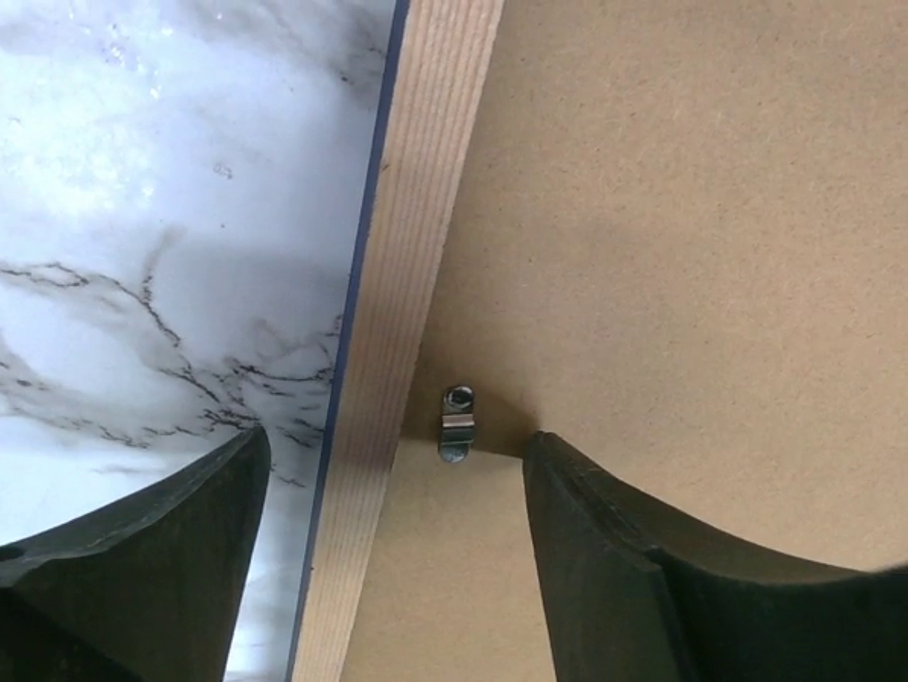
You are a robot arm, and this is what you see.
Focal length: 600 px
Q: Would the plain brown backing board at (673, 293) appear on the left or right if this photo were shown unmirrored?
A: right
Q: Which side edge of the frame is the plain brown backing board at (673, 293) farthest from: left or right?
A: left
